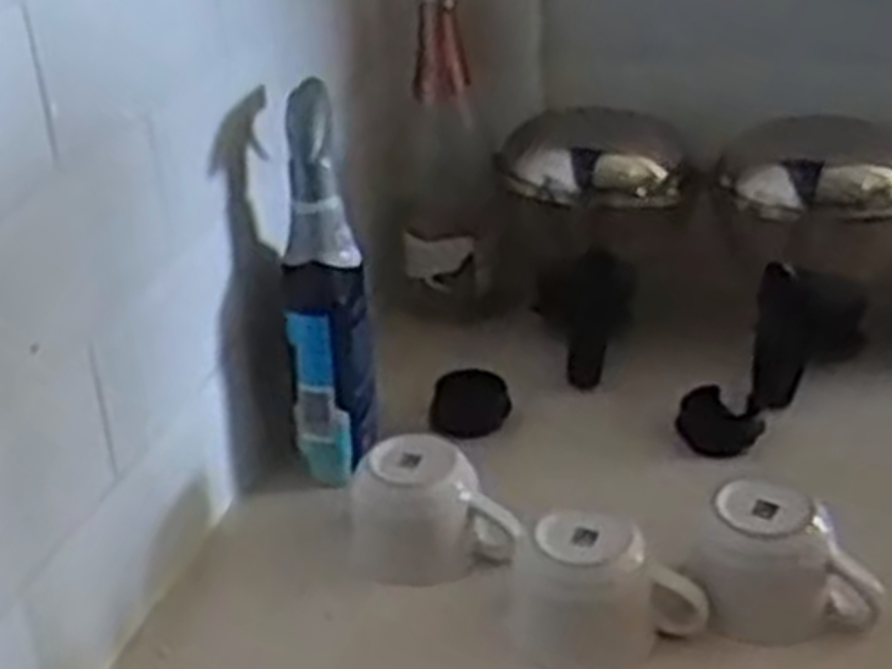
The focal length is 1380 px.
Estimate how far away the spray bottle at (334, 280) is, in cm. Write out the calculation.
Edge pixels: (303, 81), (344, 484)
True span ≈ 28.2 cm
Span in the image = sqrt((344 - 303)^2 + (484 - 81)^2) = 405 px
Depth = focal length * true span / span in the image = 1380 * 28.2 / 405 = 96.1 cm
